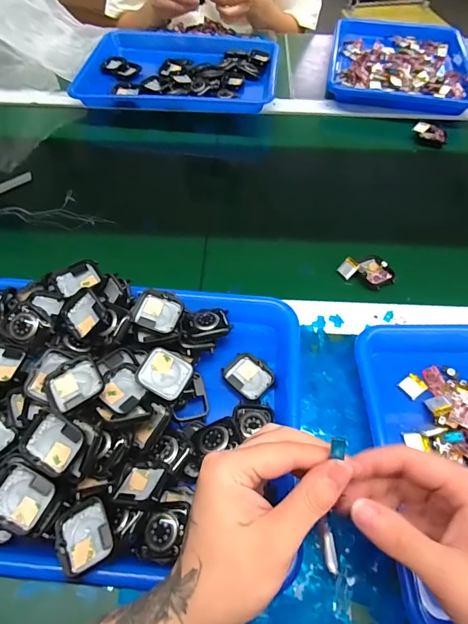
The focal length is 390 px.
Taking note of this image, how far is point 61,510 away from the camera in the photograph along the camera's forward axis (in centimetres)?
28.4

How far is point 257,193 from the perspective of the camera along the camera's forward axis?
3.231 ft

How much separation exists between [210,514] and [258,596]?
0.148 feet

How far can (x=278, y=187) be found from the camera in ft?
3.155

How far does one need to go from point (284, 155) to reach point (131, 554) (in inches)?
34.08

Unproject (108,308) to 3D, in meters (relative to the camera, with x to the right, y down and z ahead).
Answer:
(-0.113, -0.003, 0.353)

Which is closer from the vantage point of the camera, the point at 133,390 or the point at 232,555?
the point at 232,555

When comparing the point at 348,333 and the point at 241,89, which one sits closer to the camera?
the point at 348,333

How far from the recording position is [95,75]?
0.676m

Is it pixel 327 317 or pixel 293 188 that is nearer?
pixel 327 317

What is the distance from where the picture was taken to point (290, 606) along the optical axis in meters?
0.284

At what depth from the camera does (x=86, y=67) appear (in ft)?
2.187

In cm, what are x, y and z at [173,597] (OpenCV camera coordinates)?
(-3.2, 15.1, 20.9)

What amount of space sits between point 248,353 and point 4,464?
21.9cm

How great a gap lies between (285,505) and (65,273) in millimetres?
289

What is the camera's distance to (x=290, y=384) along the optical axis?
1.148 ft

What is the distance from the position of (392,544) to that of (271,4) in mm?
954

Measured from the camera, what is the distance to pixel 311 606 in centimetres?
28.4

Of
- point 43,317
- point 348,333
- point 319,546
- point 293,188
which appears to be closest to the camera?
point 319,546

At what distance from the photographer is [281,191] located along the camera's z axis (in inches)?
38.17

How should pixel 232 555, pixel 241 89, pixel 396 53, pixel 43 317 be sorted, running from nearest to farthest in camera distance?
1. pixel 232 555
2. pixel 43 317
3. pixel 241 89
4. pixel 396 53

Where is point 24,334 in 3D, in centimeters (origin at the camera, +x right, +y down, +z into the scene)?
(-18.1, 2.0, 34.0)

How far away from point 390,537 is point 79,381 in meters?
0.242
